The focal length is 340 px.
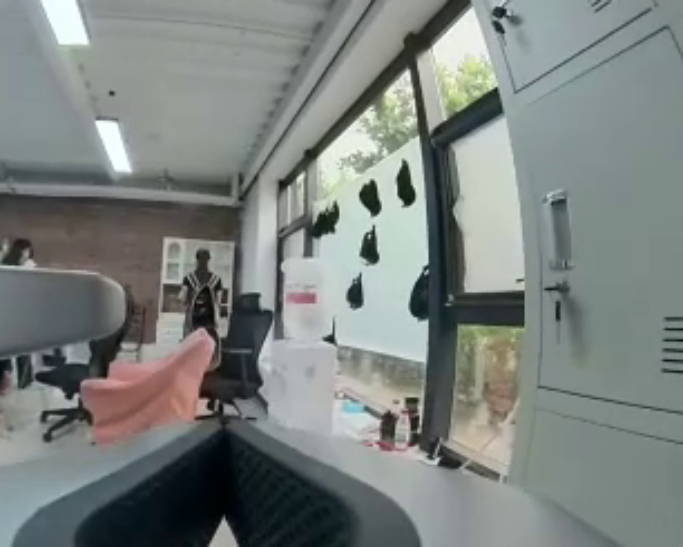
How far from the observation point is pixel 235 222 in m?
4.29

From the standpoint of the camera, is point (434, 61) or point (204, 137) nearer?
point (434, 61)

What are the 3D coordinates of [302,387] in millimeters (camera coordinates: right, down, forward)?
(-183, 592, 1716)

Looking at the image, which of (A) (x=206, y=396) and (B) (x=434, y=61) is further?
(A) (x=206, y=396)

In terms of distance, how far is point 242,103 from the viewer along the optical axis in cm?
279.8

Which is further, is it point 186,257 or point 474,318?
point 186,257

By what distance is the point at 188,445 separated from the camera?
8.5 centimetres

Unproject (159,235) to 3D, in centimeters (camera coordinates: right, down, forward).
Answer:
(-226.7, -47.8, 378.5)

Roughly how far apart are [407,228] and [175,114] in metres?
2.46

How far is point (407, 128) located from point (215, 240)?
2.99 m

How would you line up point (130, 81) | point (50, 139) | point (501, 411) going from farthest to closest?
1. point (50, 139)
2. point (130, 81)
3. point (501, 411)

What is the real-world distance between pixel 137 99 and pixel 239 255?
235.3cm

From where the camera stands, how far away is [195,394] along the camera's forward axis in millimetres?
1658

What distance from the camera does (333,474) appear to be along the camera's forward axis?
7.9cm

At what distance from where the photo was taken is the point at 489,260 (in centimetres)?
147.3

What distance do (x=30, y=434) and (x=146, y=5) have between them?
2980mm

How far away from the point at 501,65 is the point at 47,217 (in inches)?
182.34

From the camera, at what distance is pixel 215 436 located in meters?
0.10

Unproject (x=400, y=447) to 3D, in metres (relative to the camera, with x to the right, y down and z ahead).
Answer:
(0.285, 0.747, 1.438)

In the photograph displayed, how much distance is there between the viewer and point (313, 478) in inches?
3.01

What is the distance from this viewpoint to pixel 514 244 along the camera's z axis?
1.37 metres

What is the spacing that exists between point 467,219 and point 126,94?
283.3 cm

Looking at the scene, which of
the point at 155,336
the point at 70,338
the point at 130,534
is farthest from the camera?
the point at 155,336
